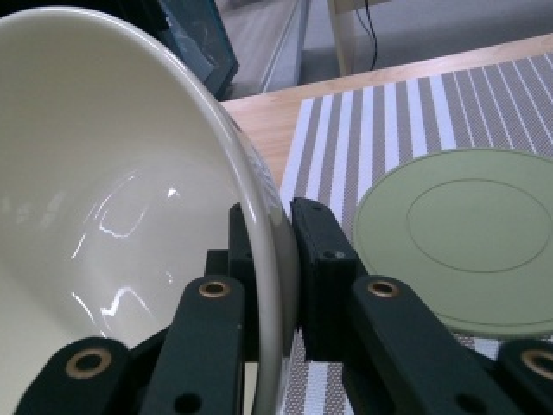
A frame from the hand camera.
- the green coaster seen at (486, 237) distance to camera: 10 in.
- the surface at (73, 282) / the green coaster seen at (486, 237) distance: 10 in.
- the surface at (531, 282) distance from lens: 9 in.
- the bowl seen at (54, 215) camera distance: 7 in.
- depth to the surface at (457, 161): 12 in.
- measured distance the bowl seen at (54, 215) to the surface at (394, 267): 8 in.
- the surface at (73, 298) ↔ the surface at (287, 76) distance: 75 in.
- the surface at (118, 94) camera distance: 6 in.
